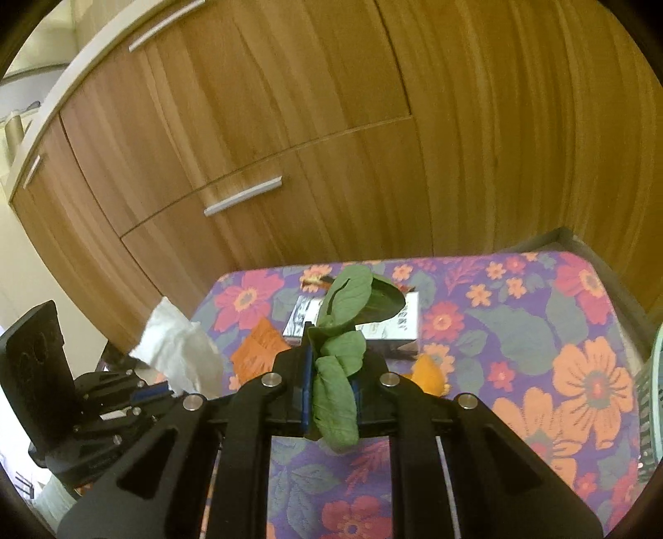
<question>The point at [485, 226] is how far from the camera?</question>
<answer>46.9 centimeters.</answer>
<question>Give me the direct distance from the point at [222, 275] to the point at [347, 144].</question>
<answer>roughly 33.7 centimeters</answer>
<question>I need to know which of the point at [222, 275] and the point at [347, 144] is farther from the camera.</question>
<answer>The point at [222, 275] lies farther out.</answer>
